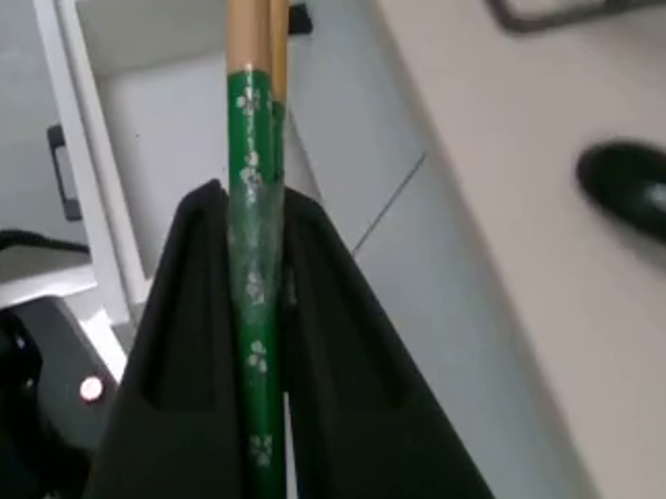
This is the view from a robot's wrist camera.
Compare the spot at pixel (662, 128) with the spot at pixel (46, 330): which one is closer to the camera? the spot at pixel (662, 128)
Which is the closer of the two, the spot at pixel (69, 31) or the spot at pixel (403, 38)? the spot at pixel (403, 38)
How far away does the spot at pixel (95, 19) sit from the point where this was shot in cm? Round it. 64 centimetres
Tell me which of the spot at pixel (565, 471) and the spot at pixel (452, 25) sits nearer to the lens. the spot at pixel (565, 471)
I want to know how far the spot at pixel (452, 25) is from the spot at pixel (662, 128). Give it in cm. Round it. 10 centimetres
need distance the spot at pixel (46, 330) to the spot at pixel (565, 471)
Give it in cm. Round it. 66 centimetres
